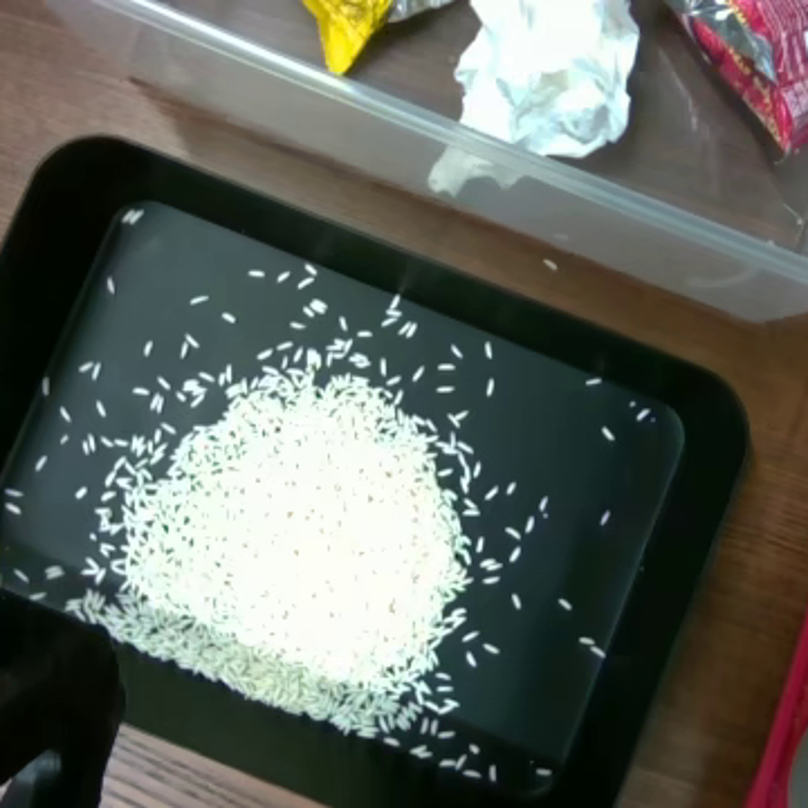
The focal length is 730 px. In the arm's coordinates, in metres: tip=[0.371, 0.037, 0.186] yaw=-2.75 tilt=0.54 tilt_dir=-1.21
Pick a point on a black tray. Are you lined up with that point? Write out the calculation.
Black tray: pixel (555, 705)
Where the gripper would land: (467, 533)
Error right in the image ≈ 0.035 m
Error up in the image ≈ -0.067 m
Image right, in the arm's axes = (cos(yaw), sin(yaw)) = (cos(-2.75), sin(-2.75)) = (-0.924, -0.382)
Image up, in the arm's axes = (-sin(yaw), cos(yaw)) = (0.382, -0.924)
Move = error right × image right + error up × image up = 0.035 × (-0.924, -0.382) + (-0.067) × (0.382, -0.924) = (-0.058, 0.049) m
Goal = tip + move = (0.371, 0.037) + (-0.058, 0.049) = (0.313, 0.086) m
Distance to move = √((-0.058)² + 0.049²) = 0.076 m
Lined up (within 0.02 m)? 0.076 ≥ 0.02, so no
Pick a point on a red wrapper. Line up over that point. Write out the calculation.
Red wrapper: pixel (779, 46)
Where the gripper would land: (467, 533)
Error right in the image ≈ 0.107 m
Error up in the image ≈ 0.172 m
Image right, in the arm's axes = (cos(yaw), sin(yaw)) = (cos(-2.75), sin(-2.75)) = (-0.924, -0.382)
Image up, in the arm's axes = (-sin(yaw), cos(yaw)) = (0.382, -0.924)
Move = error right × image right + error up × image up = 0.107 × (-0.924, -0.382) + 0.172 × (0.382, -0.924) = (-0.033, -0.200) m
Goal = tip + move = (0.371, 0.037) + (-0.033, -0.200) = (0.338, -0.163) m
Distance to move = √((-0.033)² + (-0.200)²) = 0.203 m
Lined up before moving (within 0.02 m)? 0.203 ≥ 0.02, so no
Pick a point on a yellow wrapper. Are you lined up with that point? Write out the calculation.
Yellow wrapper: pixel (340, 32)
Where the gripper would land: (467, 533)
Error right in the image ≈ -0.052 m
Error up in the image ≈ 0.196 m
Image right, in the arm's axes = (cos(yaw), sin(yaw)) = (cos(-2.75), sin(-2.75)) = (-0.924, -0.382)
Image up, in the arm's axes = (-sin(yaw), cos(yaw)) = (0.382, -0.924)
Move = error right × image right + error up × image up = -0.052 × (-0.924, -0.382) + 0.196 × (0.382, -0.924) = (0.123, -0.161) m
Goal = tip + move = (0.371, 0.037) + (0.123, -0.161) = (0.494, -0.124) m
Distance to move = √(0.123² + (-0.161)²) = 0.203 m
Lined up (within 0.02 m)? 0.203 ≥ 0.02, so no
